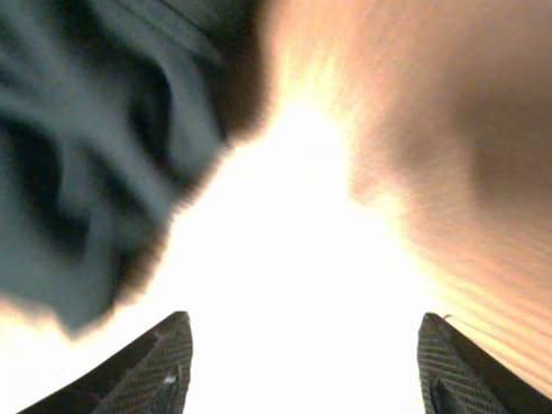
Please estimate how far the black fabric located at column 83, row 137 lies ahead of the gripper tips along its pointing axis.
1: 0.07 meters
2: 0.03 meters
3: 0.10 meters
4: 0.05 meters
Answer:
3
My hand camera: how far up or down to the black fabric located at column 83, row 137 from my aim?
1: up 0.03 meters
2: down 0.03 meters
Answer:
1
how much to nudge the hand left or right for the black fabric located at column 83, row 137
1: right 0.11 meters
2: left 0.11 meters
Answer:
2
